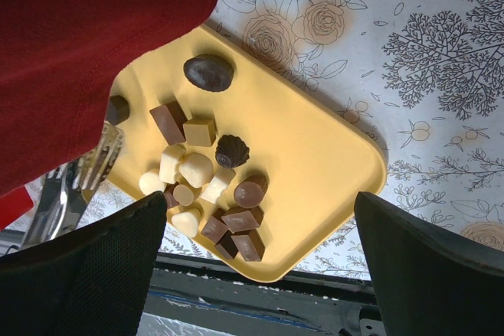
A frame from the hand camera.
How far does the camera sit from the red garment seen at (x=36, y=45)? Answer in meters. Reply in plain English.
That's 0.099m.
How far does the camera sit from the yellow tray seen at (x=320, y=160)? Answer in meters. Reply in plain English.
That's 0.262m.
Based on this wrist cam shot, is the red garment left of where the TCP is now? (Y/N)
Y
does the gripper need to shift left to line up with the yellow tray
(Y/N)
N
